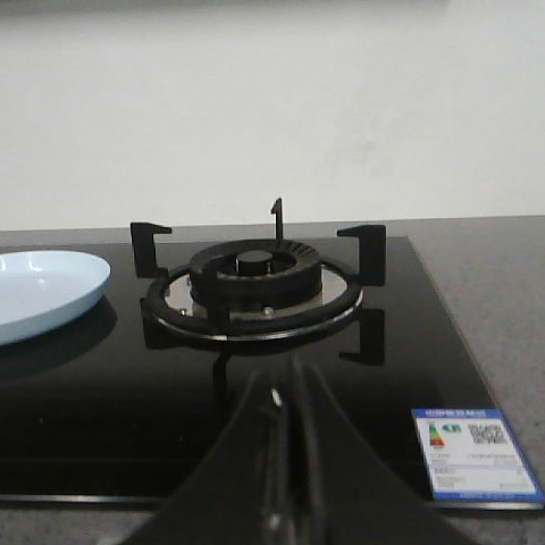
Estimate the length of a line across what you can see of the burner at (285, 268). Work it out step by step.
Physical size ~ 19.4 cm
Edge pixels: (150, 288), (384, 254)
Apparent size = sqrt((384 - 150)**2 + (288 - 254)**2) = 236 px
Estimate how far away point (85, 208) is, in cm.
75.2
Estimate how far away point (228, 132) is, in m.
0.706
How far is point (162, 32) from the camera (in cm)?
67.3
